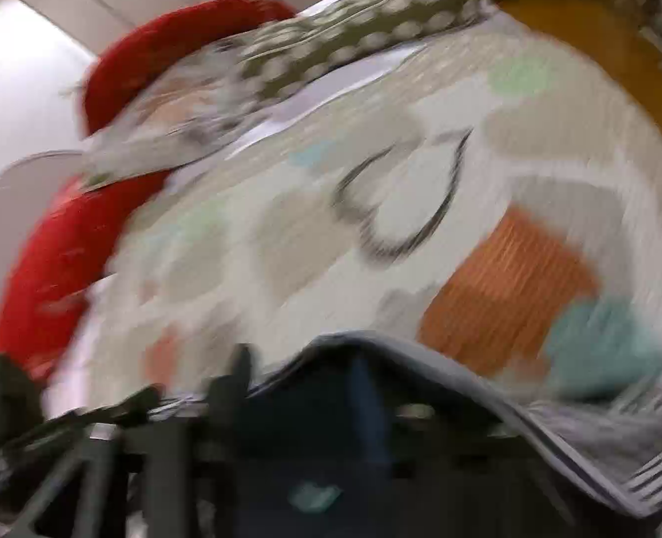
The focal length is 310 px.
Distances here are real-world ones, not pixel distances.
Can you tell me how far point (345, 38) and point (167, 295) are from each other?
0.434m

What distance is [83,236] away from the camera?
523 millimetres

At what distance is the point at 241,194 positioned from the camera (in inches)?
14.10

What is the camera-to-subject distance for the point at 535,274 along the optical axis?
145 mm

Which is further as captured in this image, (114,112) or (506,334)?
(114,112)

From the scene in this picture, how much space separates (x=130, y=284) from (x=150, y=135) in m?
0.283

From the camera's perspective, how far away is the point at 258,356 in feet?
0.780

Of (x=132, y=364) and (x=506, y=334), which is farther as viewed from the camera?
(x=132, y=364)

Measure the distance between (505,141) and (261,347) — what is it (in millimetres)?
254

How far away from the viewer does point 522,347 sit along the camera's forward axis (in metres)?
0.137

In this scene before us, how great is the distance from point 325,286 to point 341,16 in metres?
0.392

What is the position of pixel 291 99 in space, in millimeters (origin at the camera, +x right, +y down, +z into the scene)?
(-56, -268, 428)

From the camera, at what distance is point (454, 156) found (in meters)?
0.209

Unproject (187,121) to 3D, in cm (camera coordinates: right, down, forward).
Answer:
(-25.4, -27.2, 46.5)

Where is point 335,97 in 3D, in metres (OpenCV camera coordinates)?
(0.011, -0.230, 0.364)

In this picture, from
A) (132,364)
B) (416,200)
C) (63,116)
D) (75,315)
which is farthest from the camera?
(63,116)

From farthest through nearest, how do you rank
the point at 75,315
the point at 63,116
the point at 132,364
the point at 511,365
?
the point at 63,116 → the point at 75,315 → the point at 132,364 → the point at 511,365

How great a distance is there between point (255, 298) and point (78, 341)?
67.2 cm

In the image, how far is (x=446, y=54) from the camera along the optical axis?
27.5 cm

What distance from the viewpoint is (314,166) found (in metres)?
0.300

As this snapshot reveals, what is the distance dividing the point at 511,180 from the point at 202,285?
319 millimetres

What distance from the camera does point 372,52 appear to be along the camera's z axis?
1.163 feet

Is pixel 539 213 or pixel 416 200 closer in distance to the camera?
pixel 539 213
